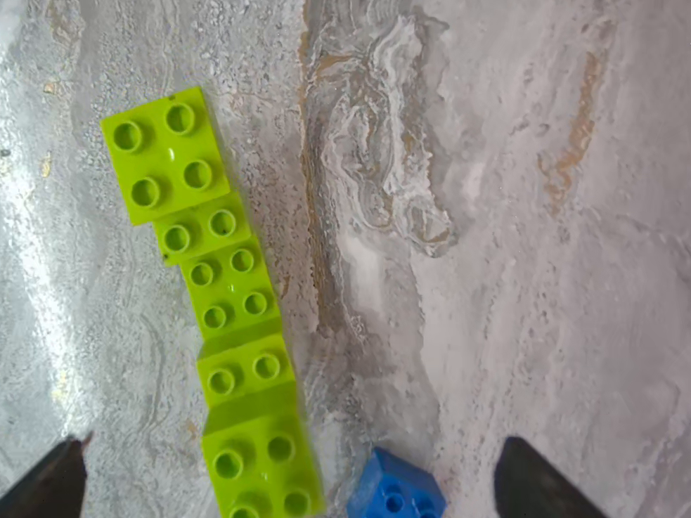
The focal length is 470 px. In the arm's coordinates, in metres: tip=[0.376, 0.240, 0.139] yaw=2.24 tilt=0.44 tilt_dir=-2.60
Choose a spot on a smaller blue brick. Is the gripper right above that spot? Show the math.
Smaller blue brick: at (396, 506)
Spot straight below the gripper: (273, 349)
Error right in the picture ≈ 0.055 m
Error up in the picture ≈ -0.077 m
Picture right, in the arm's axes = (cos(yaw), sin(yaw)) = (cos(2.24), sin(2.24)) = (-0.620, 0.784)
Picture up, in the arm's axes = (-sin(yaw), cos(yaw)) = (-0.784, -0.620)
Move = error right · picture right + error up · picture up = 0.055 · (-0.620, 0.784) + (-0.077) · (-0.784, -0.620) = (0.026, 0.091) m
Target = tip + move = (0.376, 0.240) + (0.026, 0.091) = (0.402, 0.331) m
Length of the move = √(0.026² + 0.091²) = 0.095 m
Lined up (within 0.02 m)? 0.095 ≥ 0.02, so no
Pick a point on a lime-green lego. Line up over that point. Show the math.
Lime-green lego: at (157, 137)
Spot straight below the gripper: (273, 349)
Error right in the picture ≈ -0.035 m
Error up in the picture ≈ 0.065 m
Picture right, in the arm's axes = (cos(yaw), sin(yaw)) = (cos(2.24), sin(2.24)) = (-0.620, 0.784)
Picture up, in the arm's axes = (-sin(yaw), cos(yaw)) = (-0.784, -0.620)
Move = error right · picture right + error up · picture up = -0.035 · (-0.620, 0.784) + 0.065 · (-0.784, -0.620) = (-0.029, -0.068) m
Target = tip + move = (0.376, 0.240) + (-0.029, -0.068) = (0.347, 0.172) m
Length of the move = √((-0.029)² + (-0.068)²) = 0.074 m
Lined up before moving (within 0.02 m)? 0.074 ≥ 0.02, so no
